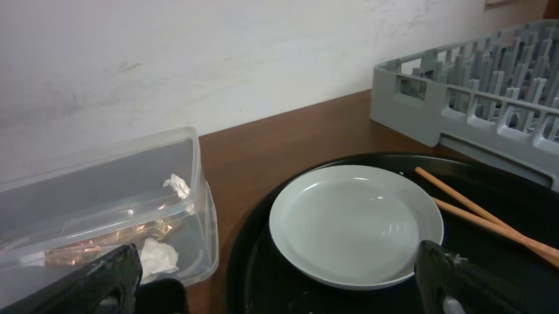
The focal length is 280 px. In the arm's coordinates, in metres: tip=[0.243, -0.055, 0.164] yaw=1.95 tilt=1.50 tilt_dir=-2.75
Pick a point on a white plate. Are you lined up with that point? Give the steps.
White plate: pixel (354, 215)
Going straight down, the gripper lands: below the image
Offset right in the image ~ 0.067 m
Offset up in the image ~ 0.198 m
Image right, in the arm's axes = (cos(yaw), sin(yaw)) = (cos(1.95), sin(1.95)) = (-0.370, 0.929)
Image up, in the arm's axes = (-sin(yaw), cos(yaw)) = (-0.929, -0.370)
Move = offset right * image right + offset up * image up = 0.067 * (-0.370, 0.929) + 0.198 * (-0.929, -0.370) = (-0.209, -0.011) m
New position = tip + move = (0.243, -0.055) + (-0.209, -0.011) = (0.034, -0.066) m
Distance to move = sqrt((-0.209)**2 + (-0.011)**2) = 0.209 m
Lined up (within 0.02 m)? 0.209 >= 0.02, so no
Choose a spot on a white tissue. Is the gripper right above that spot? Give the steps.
White tissue: pixel (158, 255)
Going straight down, the gripper lands: below the image
Offset right in the image ~ -0.144 m
Offset up in the image ~ 0.133 m
Image right, in the arm's axes = (cos(yaw), sin(yaw)) = (cos(1.95), sin(1.95)) = (-0.370, 0.929)
Image up, in the arm's axes = (-sin(yaw), cos(yaw)) = (-0.929, -0.370)
Move = offset right * image right + offset up * image up = -0.144 * (-0.370, 0.929) + 0.133 * (-0.929, -0.370) = (-0.070, -0.183) m
New position = tip + move = (0.243, -0.055) + (-0.070, -0.183) = (0.173, -0.238) m
Distance to move = sqrt((-0.070)**2 + (-0.183)**2) = 0.196 m
Lined up (within 0.02 m)? 0.196 >= 0.02, so no
